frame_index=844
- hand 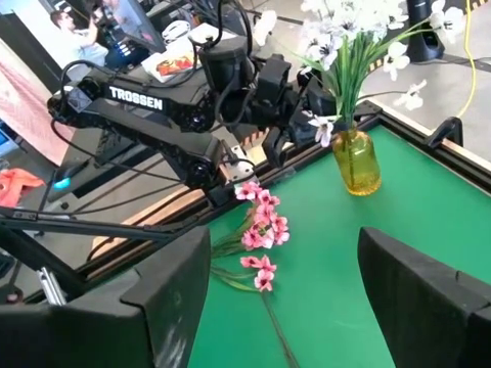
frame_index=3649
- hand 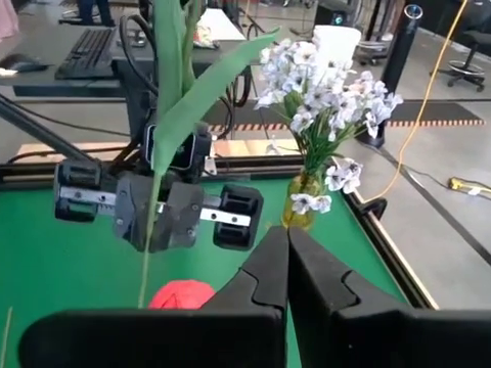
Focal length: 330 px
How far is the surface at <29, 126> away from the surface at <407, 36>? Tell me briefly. Best guess: 268.7 cm.
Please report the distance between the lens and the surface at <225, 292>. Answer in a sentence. It's about 6.5 cm away.
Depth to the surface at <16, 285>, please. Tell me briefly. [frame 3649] Looks like 51.1 cm.
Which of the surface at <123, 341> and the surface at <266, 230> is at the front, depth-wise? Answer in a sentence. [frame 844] The surface at <123, 341> is the nearer one.
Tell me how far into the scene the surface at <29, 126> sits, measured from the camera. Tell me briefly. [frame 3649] 60.5 cm.
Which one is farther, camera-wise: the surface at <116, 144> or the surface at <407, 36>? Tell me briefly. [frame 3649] Looks like the surface at <407, 36>.
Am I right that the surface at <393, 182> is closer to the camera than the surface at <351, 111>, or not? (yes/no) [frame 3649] No
